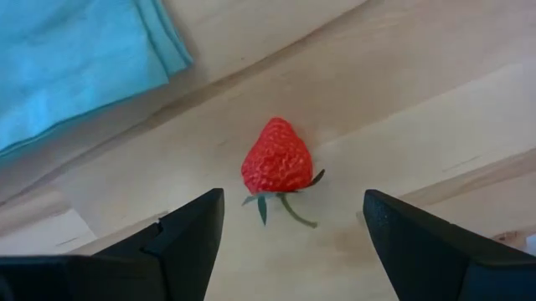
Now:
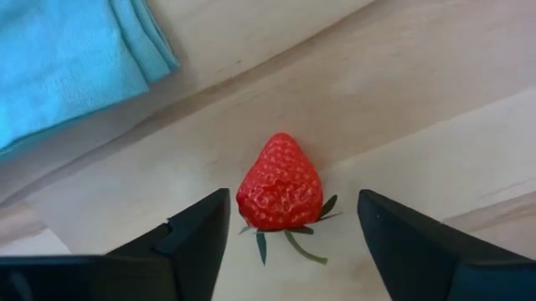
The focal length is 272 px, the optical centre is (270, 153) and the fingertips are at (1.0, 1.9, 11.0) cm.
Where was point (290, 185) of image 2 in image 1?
[286, 156]
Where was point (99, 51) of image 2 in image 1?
[129, 49]
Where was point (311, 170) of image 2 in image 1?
[302, 144]
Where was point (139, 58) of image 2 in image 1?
[162, 55]
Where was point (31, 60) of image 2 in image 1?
[71, 57]
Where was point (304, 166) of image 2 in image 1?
[296, 142]
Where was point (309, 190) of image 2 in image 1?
[301, 160]
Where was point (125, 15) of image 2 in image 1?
[151, 20]
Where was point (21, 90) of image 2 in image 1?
[60, 83]
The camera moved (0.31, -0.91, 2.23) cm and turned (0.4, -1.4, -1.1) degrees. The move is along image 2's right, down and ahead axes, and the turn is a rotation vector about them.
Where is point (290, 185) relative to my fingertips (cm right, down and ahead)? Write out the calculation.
In image 1: (286, 156)
Lens distortion: small
Corrected for the turn = (286, 156) rotated by (-0.4, 1.4, 1.1) degrees = (293, 158)
Parallax in y = 158 − 185 = -27 px
Pixels from centre = 158 − 153 = 5 px
Depth = (focal length × move down − pixels from centre × move ahead) / parallax = (272 × (-0.91) − 5 × 2.23) / (-27) = (-247.52 − 11.15) / (-27) = -258.67 / (-27) = 9.6 cm
Right of the camera = (x − centre x) × depth / focal length = (290 − 270) × 9.6 / 272 = 0.7 cm
Down from the camera = (y − centre y) × depth / focal length = (185 − 153) × 9.6 / 272 = 1.1 cm
Offset = (right, down, depth) − fingertips = (0.7, 1.1, 9.6) − (1.0, 1.9, 11.0) = (-0.3, -0.8, -1.4) cm
Would the fingertips close on that exact spot? maybe
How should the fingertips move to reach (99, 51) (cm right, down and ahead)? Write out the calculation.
In image 1: (129, 49)
Lens distortion: small
Corrected for the turn = (129, 49) rotated by (-0.4, 1.4, 1.1) degrees = (140, 50)
Parallax in x = 140 − 99 = 41 px
Pixels from centre = 140 − 270 = -130 px
Depth = (focal length × move right − pixels from centre × move ahead) / parallax = (272 × 0.31 − (-130) × 2.23) / 41 = (84.32 − (-289.9)) / 41 = 374.22 / 41 = 9.1 cm
Right of the camera = (x − centre x) × depth / focal length = (99 − 270) × 9.1 / 272 = -5.7 cm
Down from the camera = (y − centre y) × depth / focal length = (51 − 153) × 9.1 / 272 = -3.4 cm
Offset = (right, down, depth) − fingertips = (-5.7, -3.4, 9.1) − (1.0, 1.9, 11.0) = (-6.7, -5.3, -1.9) cm
Would the fingertips close on that exact spot? no
